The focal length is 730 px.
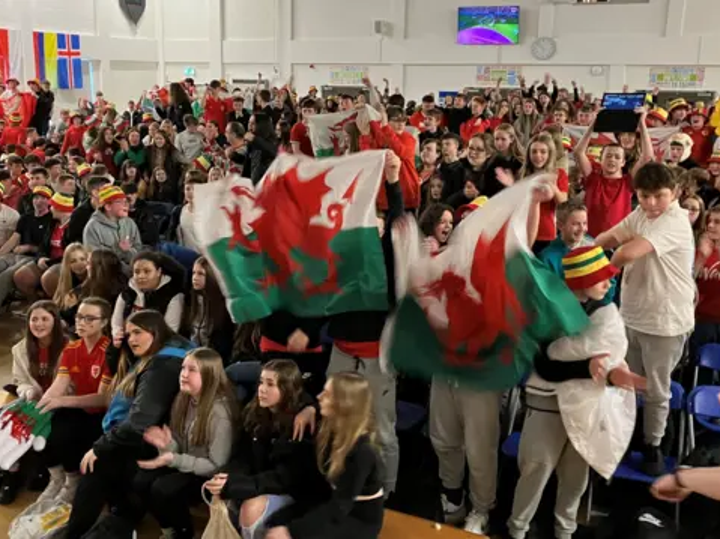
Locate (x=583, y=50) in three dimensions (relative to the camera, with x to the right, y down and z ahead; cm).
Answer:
(497, -488, 1627)

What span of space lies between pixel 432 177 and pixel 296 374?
3.48 m

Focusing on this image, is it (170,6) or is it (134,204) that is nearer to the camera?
(134,204)

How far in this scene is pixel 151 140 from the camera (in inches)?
384

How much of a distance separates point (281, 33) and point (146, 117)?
8701 millimetres

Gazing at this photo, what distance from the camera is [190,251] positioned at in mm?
5954

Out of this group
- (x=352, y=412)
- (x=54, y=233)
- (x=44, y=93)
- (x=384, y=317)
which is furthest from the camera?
(x=44, y=93)

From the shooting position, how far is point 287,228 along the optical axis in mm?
4114

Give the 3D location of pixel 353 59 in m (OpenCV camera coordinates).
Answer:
(-0.16, -5.44, 18.81)

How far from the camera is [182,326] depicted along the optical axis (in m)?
5.09

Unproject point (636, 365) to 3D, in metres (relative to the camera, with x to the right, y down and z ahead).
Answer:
(1.59, 0.55, 4.22)

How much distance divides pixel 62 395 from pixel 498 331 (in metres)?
2.69

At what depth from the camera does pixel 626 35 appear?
1592 cm

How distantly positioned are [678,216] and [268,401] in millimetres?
2448

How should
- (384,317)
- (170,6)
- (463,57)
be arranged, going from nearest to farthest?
(384,317)
(463,57)
(170,6)

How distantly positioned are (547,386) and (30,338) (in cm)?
330

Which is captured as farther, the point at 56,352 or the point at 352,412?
the point at 56,352

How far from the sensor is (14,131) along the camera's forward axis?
12780 millimetres

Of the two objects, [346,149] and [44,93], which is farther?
[44,93]

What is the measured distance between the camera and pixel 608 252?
4677mm

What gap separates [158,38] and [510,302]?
66.8 ft

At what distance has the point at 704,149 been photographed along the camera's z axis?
8463 mm

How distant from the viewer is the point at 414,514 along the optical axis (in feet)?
14.3
